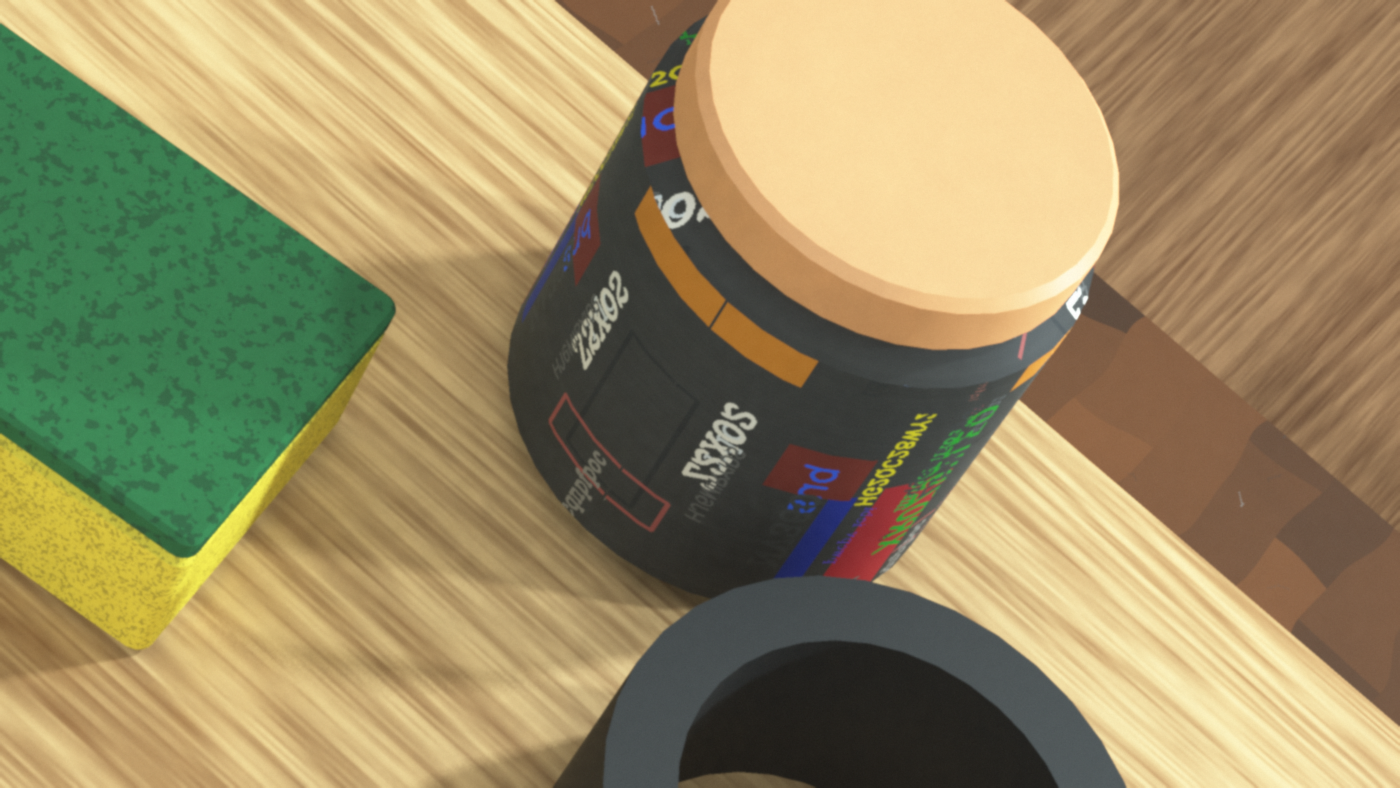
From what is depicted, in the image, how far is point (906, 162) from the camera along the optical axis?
77.5 cm

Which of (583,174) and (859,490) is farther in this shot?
(583,174)

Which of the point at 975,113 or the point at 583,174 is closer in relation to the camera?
the point at 975,113

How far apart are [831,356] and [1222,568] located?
652 mm

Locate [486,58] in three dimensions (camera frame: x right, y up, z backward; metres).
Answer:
(-0.044, 0.069, -0.892)

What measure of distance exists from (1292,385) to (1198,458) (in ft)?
4.45

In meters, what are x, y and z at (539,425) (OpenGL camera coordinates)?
(-0.030, -0.006, -0.825)

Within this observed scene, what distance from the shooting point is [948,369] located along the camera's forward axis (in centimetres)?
77.5

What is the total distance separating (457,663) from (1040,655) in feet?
0.40

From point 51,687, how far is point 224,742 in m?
0.03

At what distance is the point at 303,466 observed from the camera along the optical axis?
0.82 metres

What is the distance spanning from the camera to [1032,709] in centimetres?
78.4

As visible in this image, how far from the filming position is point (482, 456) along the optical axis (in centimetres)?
83.4

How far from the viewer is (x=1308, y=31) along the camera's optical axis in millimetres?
2959

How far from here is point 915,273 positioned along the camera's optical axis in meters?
0.76

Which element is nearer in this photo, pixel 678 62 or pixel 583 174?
pixel 678 62

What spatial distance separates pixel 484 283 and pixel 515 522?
56 mm

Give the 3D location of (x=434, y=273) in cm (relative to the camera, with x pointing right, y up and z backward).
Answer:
(-5.2, 2.4, -85.5)

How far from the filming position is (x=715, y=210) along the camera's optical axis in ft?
2.52

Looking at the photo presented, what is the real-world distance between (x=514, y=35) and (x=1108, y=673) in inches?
7.07

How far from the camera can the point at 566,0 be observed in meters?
1.44
